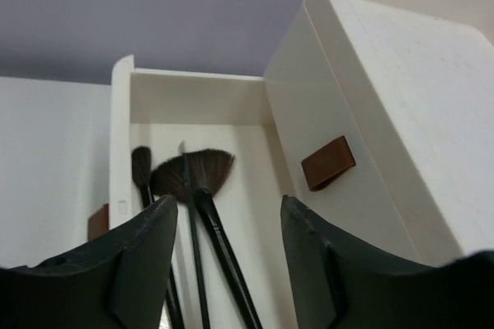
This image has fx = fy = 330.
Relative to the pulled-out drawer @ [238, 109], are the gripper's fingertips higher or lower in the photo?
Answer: Lower.
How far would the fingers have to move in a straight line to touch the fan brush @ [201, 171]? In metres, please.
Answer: 0.139 m.
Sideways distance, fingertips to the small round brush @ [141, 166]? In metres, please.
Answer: Left by 0.073 m.
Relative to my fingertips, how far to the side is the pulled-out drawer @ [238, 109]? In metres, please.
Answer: Right by 0.010 m.
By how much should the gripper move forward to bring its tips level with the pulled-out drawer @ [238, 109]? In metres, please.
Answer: 0.164 m.
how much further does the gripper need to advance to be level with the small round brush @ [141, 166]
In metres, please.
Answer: 0.092 m.
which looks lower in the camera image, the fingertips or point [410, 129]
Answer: The fingertips.
